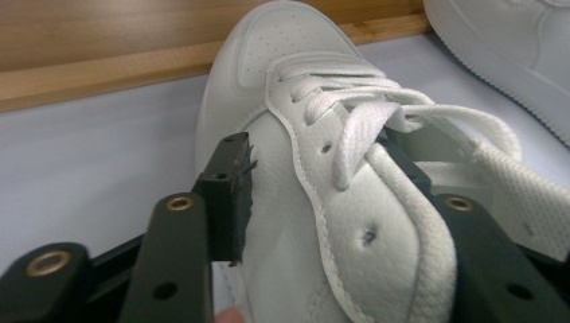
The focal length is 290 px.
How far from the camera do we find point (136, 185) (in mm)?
153

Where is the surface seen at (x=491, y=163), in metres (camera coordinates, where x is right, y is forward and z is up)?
(0.056, 0.078, 0.000)

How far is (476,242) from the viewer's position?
0.060 m

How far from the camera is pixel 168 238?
66 mm

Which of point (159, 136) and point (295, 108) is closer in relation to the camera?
point (295, 108)

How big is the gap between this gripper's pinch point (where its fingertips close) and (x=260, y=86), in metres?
0.046

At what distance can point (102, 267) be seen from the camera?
0.069m

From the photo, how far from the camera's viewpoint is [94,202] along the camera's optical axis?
143 mm

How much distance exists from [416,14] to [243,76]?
0.278 meters

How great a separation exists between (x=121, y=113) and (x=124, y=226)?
0.233 ft

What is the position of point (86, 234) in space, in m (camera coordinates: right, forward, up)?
(-0.093, 0.135, -0.034)

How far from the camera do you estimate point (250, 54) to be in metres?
0.142

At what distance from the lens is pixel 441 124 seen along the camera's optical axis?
9.3 cm

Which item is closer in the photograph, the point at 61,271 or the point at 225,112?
the point at 61,271

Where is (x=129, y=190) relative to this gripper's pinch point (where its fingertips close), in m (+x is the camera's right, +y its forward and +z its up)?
(-0.090, 0.037, -0.007)

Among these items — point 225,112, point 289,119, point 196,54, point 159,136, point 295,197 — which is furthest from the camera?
point 196,54

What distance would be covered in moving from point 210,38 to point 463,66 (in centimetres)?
24.6

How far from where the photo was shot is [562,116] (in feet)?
0.806

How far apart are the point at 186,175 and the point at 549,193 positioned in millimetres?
151

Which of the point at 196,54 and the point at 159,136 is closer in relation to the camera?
the point at 159,136

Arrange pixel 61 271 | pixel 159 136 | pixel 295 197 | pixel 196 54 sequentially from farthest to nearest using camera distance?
pixel 196 54
pixel 159 136
pixel 295 197
pixel 61 271

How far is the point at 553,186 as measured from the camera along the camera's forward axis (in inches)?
2.70

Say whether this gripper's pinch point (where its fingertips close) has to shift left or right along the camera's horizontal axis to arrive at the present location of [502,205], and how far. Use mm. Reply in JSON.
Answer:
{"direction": "right", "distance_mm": 47}

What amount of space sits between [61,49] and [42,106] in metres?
0.045

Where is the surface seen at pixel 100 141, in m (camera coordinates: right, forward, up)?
(-0.102, 0.160, 0.011)

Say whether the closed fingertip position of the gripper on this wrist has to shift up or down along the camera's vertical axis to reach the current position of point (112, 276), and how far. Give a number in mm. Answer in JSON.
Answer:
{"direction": "down", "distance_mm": 20}

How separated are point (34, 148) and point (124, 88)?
0.191 feet
